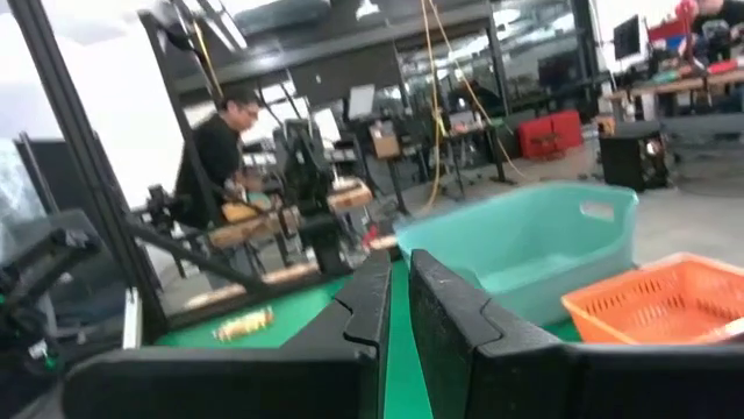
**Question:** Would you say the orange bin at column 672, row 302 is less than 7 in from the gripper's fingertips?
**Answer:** no

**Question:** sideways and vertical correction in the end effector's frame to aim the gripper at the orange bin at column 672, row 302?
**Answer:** right by 12.1 in, down by 7.0 in

